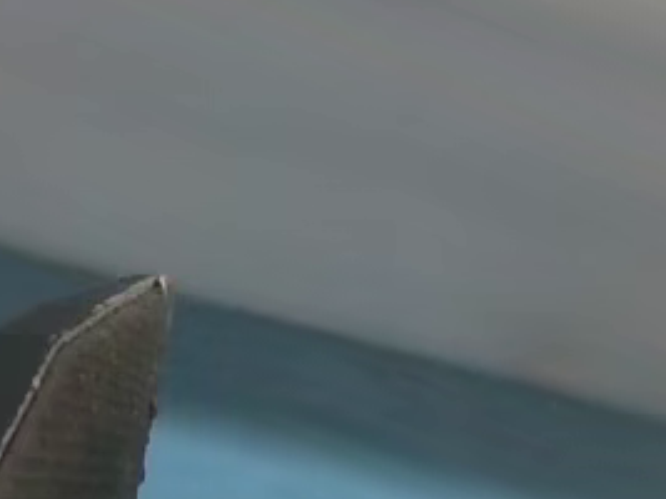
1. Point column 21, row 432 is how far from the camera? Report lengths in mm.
That's 71 millimetres.
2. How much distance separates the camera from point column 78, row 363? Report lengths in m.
Roughly 0.081 metres from the viewpoint.
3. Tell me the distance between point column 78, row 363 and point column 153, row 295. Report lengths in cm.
About 2.1 centimetres.
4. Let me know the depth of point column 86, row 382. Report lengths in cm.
The camera is 8.3 centimetres from point column 86, row 382.
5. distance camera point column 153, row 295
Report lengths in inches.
Roughly 4.0 inches from the viewpoint.
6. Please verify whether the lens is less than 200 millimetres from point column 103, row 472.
yes
